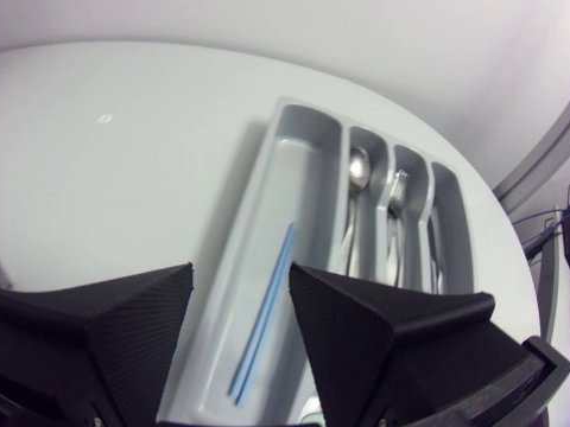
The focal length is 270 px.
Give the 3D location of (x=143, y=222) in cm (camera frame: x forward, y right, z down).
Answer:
(24.0, -13.9, 1.0)

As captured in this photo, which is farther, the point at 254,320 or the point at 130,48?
the point at 130,48

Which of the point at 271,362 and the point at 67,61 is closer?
the point at 271,362

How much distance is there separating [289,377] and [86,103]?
43.7 cm

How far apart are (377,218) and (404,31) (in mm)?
413

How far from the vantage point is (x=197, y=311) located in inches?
8.40

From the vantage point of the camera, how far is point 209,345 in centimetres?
17.0

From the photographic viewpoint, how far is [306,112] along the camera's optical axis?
1.039 ft

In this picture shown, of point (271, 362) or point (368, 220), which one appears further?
point (368, 220)

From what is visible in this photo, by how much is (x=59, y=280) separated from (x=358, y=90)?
575 millimetres

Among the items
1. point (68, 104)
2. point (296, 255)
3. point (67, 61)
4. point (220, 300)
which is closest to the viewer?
point (220, 300)

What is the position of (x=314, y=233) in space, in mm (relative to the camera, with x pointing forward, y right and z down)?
(279, 30, 20)

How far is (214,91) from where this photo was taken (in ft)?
1.229

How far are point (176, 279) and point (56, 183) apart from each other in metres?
0.268

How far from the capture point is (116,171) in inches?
10.23

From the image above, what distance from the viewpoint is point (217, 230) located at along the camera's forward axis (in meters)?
0.260

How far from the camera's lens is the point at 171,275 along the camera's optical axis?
8.3 centimetres

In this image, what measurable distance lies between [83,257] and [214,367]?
0.158 meters

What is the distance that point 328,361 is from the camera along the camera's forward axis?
0.247ft

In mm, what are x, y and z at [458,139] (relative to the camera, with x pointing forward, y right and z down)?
(632, 503, -198)

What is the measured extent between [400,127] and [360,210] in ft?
0.834

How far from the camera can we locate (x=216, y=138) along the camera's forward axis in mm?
324

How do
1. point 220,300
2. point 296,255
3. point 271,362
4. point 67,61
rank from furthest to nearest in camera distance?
point 67,61 > point 296,255 > point 271,362 > point 220,300
